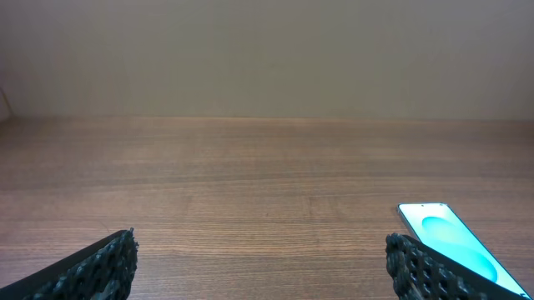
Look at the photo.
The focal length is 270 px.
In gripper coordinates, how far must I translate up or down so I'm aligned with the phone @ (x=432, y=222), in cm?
15.8 cm down
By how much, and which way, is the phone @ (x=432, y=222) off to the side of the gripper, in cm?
20.9 cm right
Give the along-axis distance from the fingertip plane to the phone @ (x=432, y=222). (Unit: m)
0.195 m
